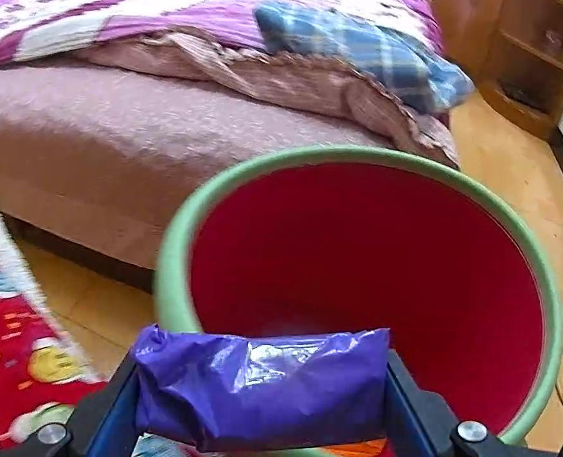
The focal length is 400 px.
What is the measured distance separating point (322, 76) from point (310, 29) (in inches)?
3.70

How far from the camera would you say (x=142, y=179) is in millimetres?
588

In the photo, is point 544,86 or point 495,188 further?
point 544,86

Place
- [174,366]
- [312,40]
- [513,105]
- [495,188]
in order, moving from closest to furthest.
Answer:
1. [174,366]
2. [312,40]
3. [495,188]
4. [513,105]

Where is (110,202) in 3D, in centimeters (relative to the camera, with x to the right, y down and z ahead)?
(-30.0, -4.9, 65.1)

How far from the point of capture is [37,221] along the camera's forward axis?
78.1cm

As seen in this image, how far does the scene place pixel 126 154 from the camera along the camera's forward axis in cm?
57.2

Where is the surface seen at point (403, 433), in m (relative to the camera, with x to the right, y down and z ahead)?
(0.030, 0.049, 0.083)

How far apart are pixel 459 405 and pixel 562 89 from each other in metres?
2.17

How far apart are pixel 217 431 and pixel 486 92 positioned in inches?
97.69

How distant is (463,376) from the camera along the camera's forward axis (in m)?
0.27

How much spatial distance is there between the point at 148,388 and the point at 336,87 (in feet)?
1.71

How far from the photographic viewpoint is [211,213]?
0.775ft

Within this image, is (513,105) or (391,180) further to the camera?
(513,105)

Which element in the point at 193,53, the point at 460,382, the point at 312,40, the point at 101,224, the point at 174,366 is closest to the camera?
the point at 174,366

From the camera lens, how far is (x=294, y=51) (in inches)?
22.07

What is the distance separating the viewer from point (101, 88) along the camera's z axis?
2.177 ft

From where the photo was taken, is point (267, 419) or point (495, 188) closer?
point (267, 419)

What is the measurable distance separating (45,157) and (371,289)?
0.62 m

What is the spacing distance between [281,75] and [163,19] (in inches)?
12.94

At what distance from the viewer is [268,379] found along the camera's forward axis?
0.10m

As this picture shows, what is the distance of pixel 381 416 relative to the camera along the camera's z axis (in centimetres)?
9.8

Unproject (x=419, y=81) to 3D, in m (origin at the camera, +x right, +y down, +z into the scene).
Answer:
(0.192, -0.206, 0.500)
